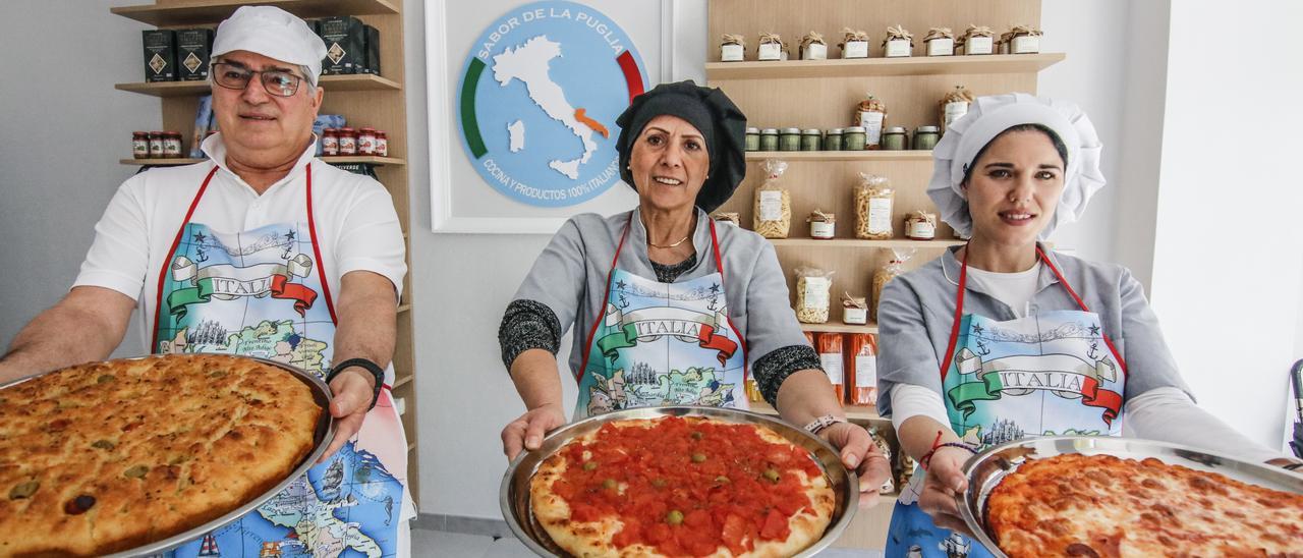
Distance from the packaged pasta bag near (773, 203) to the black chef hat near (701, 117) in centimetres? 75 centimetres
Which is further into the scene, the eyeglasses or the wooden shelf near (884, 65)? the wooden shelf
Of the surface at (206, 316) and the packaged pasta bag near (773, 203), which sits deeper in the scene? the packaged pasta bag near (773, 203)
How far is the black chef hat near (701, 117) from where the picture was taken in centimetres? 127 centimetres
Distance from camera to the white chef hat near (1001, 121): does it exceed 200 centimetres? no
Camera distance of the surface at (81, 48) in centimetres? 232 centimetres
